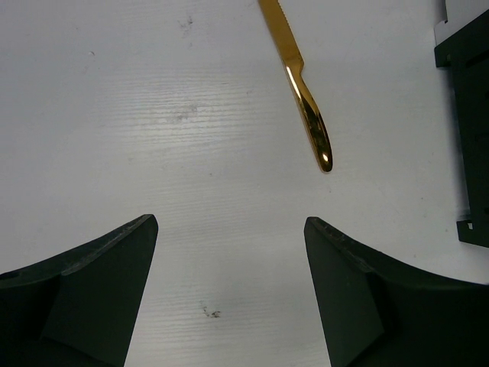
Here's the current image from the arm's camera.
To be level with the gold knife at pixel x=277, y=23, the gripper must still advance 21.2 cm.
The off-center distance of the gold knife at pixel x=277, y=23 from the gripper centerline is 3.9 cm right.
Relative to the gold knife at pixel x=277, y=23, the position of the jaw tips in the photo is lower.
